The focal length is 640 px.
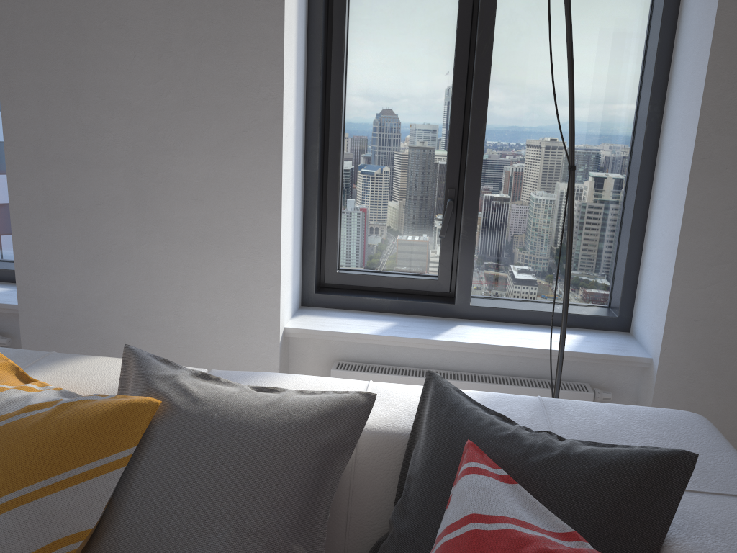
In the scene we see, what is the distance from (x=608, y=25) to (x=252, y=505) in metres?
2.10

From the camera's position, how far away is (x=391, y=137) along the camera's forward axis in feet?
8.31

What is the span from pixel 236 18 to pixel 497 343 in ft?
4.60

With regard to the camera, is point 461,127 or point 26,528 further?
point 461,127

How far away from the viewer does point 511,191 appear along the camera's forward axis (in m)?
2.52

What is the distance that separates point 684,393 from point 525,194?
0.92 meters

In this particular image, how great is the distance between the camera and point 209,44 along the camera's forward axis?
6.81 feet

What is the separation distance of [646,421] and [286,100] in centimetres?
146

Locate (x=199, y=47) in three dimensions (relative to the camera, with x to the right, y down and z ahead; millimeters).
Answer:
(-550, -748, 2081)

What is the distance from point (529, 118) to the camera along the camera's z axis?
246cm

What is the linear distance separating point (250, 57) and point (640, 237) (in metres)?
1.54

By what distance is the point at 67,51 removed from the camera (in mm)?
2137

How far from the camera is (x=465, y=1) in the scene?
234 centimetres

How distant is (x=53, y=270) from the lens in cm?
233

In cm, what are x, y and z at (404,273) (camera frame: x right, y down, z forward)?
(15, -1, 265)

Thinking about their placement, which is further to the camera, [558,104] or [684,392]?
[558,104]

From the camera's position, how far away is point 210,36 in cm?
207

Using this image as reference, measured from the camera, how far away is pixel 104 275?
2310 mm

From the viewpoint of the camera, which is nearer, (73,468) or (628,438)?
(73,468)

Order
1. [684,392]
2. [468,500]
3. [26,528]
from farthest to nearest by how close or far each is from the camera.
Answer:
[684,392], [26,528], [468,500]

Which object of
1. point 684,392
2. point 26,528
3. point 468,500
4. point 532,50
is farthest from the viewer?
point 532,50

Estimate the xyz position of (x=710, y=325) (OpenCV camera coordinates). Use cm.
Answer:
(112, 16, 209)

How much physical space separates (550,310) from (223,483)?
1.69 meters
